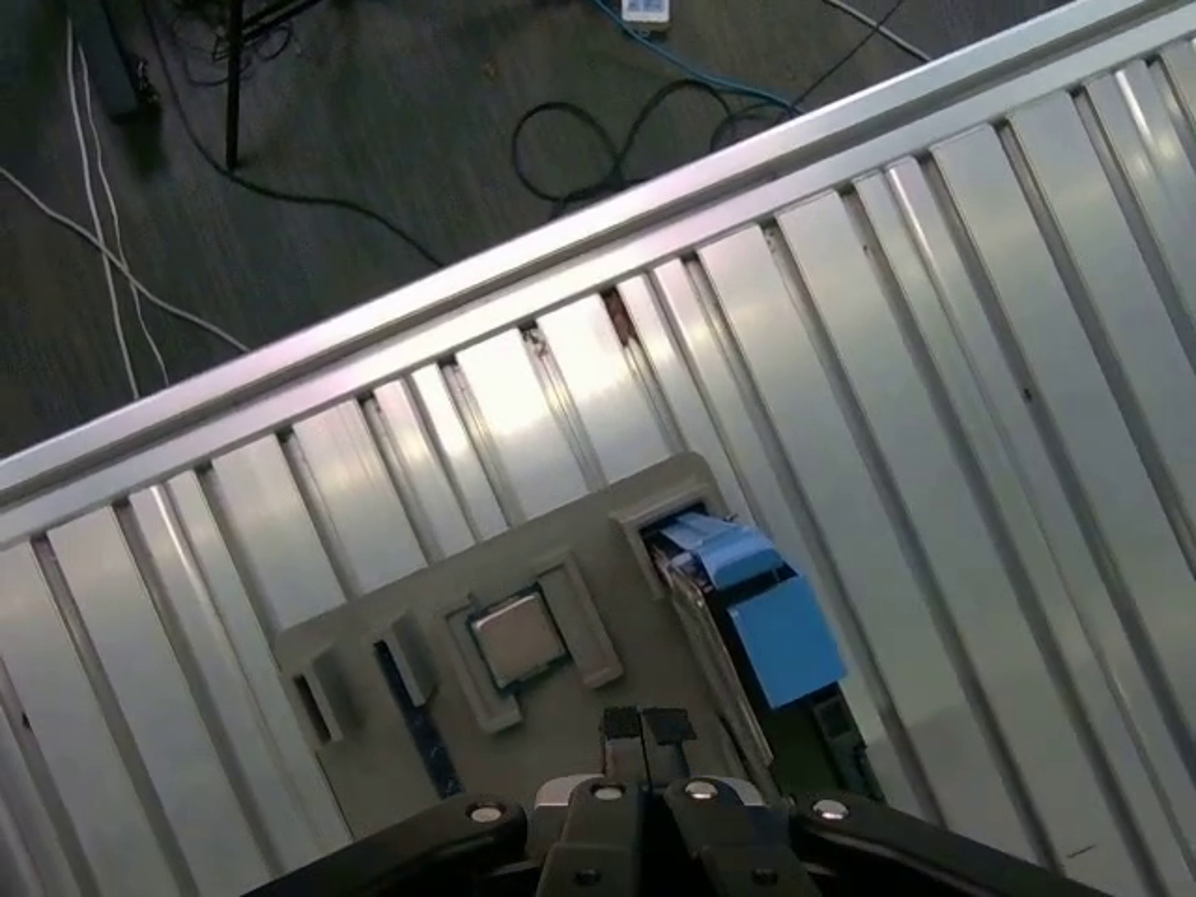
Operator: Estimate the distance between the camera and the processor chip near column 518, row 634. Reply in plain English.
Robot: Depth: 31.4 cm.
Operator: Quick check: width of the processor chip near column 518, row 634? Reply in plain English.
Robot: The processor chip near column 518, row 634: about 3.3 cm.
Operator: What's the depth of the grey holder near column 402, row 606 in this frame? Reply in plain English.
Robot: Estimated at 32.2 cm.
